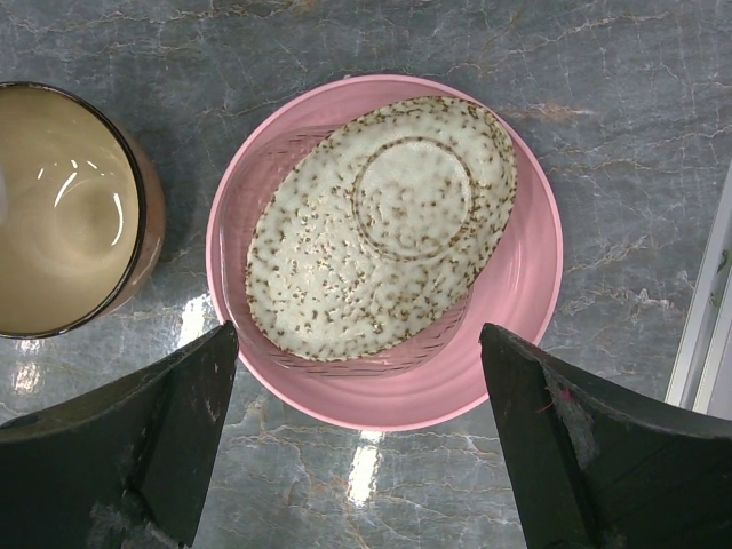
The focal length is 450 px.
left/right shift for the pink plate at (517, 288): Right: 9 centimeters.
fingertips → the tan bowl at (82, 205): 22 centimeters.
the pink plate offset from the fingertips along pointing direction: 9 centimeters.
